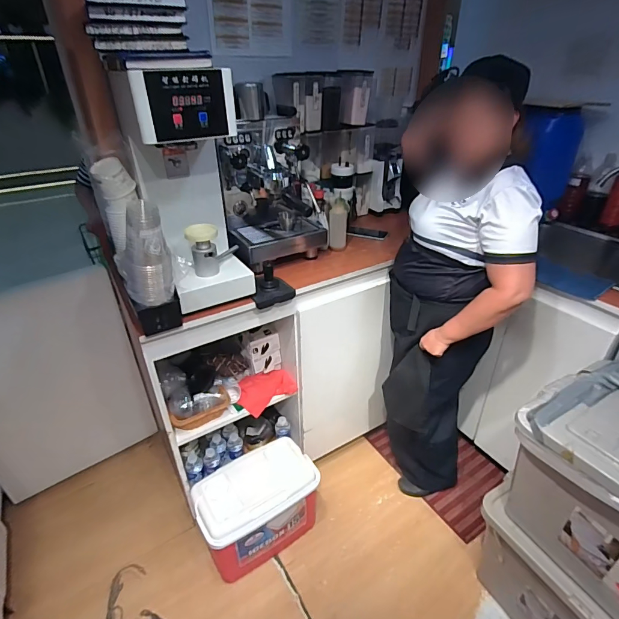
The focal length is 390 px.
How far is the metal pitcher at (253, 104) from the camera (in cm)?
117.1
